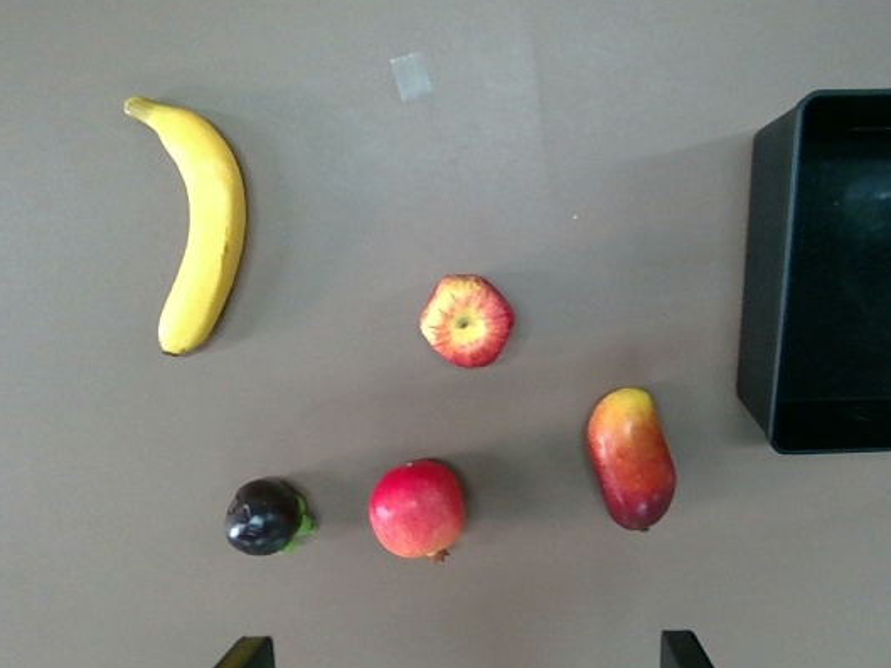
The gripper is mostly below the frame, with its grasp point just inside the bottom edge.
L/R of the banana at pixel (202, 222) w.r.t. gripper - left
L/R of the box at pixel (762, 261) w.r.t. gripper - right
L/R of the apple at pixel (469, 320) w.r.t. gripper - left
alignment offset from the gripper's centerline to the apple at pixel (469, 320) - 0.023 metres to the left and 0.093 metres up
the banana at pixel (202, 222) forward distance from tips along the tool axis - 0.333 metres
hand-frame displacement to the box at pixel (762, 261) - 0.193 metres to the right, 0.137 metres up and 0.330 metres forward
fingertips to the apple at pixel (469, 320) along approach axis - 0.320 metres
